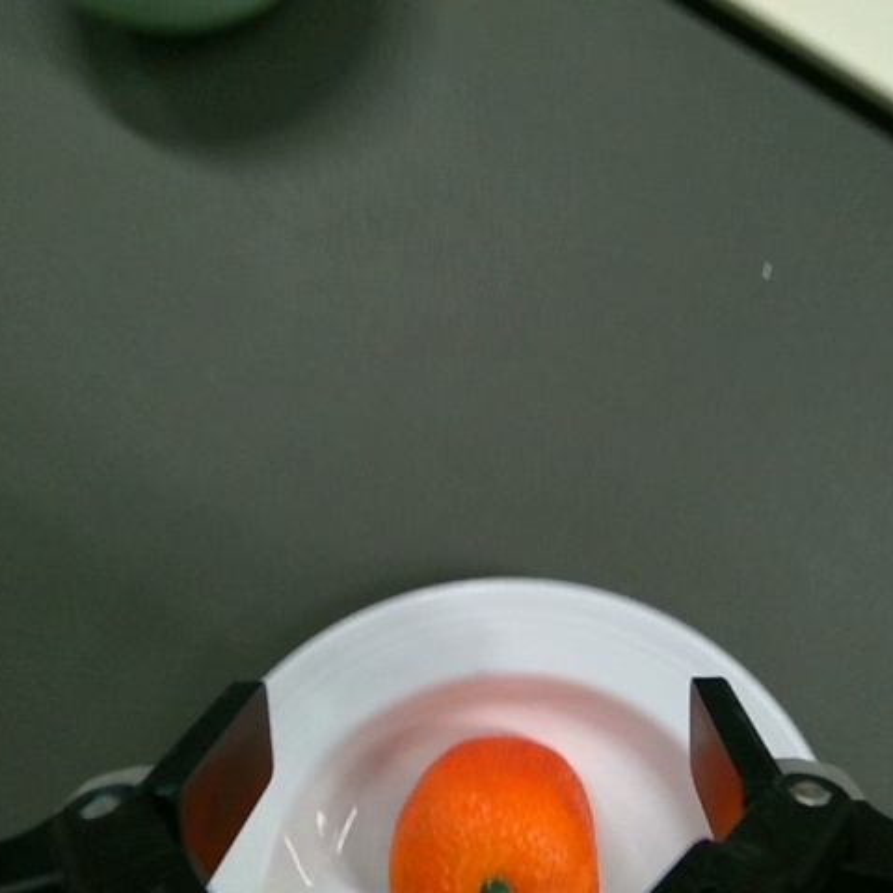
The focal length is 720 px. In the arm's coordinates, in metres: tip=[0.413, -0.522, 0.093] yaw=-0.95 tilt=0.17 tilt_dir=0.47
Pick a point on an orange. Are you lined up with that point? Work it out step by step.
Orange: at (495, 819)
Spot straight below the gripper: (492, 661)
Offset right in the image ≈ 0.002 m
Offset up in the image ≈ -0.035 m
Image right, in the arm's axes = (cos(yaw), sin(yaw)) = (cos(-0.95), sin(-0.95)) = (0.582, -0.813)
Image up, in the arm's axes = (-sin(yaw), cos(yaw)) = (0.813, 0.582)
Move = offset right * image right + offset up * image up = 0.002 * (0.582, -0.813) + (-0.035) * (0.813, 0.582) = (-0.027, -0.022) m
Goal = tip + move = (0.413, -0.522) + (-0.027, -0.022) = (0.386, -0.544) m
Length of the move = sqrt((-0.027)^2 + (-0.022)^2) = 0.035 m
Lined up (within 0.02 m)? 0.035 >= 0.02, so no
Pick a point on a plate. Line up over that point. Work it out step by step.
Plate: at (573, 668)
Spot straight below the gripper: (492, 661)
Offset right in the image ≈ 0.028 m
Offset up in the image ≈ -0.003 m
Image right, in the arm's axes = (cos(yaw), sin(yaw)) = (cos(-0.95), sin(-0.95)) = (0.582, -0.813)
Image up, in the arm's axes = (-sin(yaw), cos(yaw)) = (0.813, 0.582)
Move = offset right * image right + offset up * image up = 0.028 * (0.582, -0.813) + (-0.003) * (0.813, 0.582) = (0.014, -0.025) m
Goal = tip + move = (0.413, -0.522) + (0.014, -0.025) = (0.427, -0.547) m
Length of the move = sqrt(0.014^2 + (-0.025)^2) = 0.029 m
Lined up to begin with (within 0.02 m)? 0.029 >= 0.02, so no
